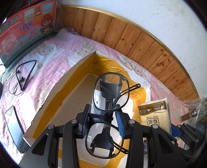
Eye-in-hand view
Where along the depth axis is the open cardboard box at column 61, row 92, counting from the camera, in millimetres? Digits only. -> 186
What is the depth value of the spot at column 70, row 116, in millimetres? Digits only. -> 226
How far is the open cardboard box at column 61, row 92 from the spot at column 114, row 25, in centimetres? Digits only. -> 44.6
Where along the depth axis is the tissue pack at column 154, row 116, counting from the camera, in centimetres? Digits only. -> 9.4
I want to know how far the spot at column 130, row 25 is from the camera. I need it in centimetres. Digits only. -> 33.1
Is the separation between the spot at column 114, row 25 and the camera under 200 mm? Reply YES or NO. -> NO
